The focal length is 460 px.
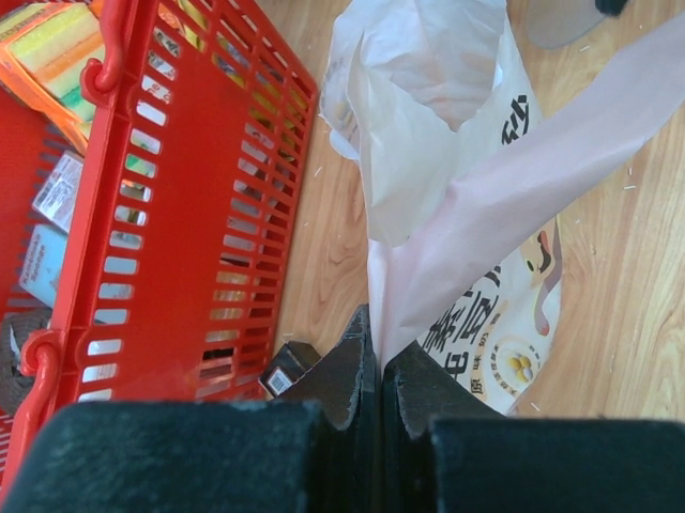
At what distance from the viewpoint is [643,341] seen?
0.32 m

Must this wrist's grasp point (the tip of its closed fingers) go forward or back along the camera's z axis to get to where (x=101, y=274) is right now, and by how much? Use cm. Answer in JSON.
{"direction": "forward", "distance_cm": 11.9}

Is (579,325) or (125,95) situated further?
(579,325)

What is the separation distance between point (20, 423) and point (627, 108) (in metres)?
0.29

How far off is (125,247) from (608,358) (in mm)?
340

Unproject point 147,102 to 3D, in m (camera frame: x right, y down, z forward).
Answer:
(-0.116, -0.093, 0.288)

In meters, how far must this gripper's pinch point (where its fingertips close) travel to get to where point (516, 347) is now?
0.12

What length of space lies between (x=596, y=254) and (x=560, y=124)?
27.9 cm

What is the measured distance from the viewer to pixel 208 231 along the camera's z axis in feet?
1.16

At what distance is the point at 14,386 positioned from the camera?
1.492 ft

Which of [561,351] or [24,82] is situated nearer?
[561,351]

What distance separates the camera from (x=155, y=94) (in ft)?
0.99

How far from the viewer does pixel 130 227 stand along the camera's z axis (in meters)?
0.29

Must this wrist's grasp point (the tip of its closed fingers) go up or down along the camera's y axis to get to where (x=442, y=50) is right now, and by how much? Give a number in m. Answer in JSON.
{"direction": "up", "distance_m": 0.089}

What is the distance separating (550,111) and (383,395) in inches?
14.19

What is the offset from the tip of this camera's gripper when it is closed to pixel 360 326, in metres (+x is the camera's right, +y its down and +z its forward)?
(-0.007, 0.000, -0.022)

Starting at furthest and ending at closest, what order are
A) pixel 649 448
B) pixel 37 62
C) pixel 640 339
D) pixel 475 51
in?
1. pixel 37 62
2. pixel 640 339
3. pixel 475 51
4. pixel 649 448

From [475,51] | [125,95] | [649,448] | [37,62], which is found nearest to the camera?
[649,448]

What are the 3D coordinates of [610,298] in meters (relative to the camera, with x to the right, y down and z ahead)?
(0.203, 0.032, 0.331)

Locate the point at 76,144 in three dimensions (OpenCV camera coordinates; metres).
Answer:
(-0.264, -0.112, 0.485)

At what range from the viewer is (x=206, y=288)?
1.184ft

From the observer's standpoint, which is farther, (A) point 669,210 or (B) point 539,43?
(B) point 539,43

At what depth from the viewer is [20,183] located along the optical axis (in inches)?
19.49

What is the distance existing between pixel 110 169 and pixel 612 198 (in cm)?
34.3

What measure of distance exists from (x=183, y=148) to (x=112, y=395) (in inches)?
6.46

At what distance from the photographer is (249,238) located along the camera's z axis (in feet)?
1.32

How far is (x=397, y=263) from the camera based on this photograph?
10.6cm
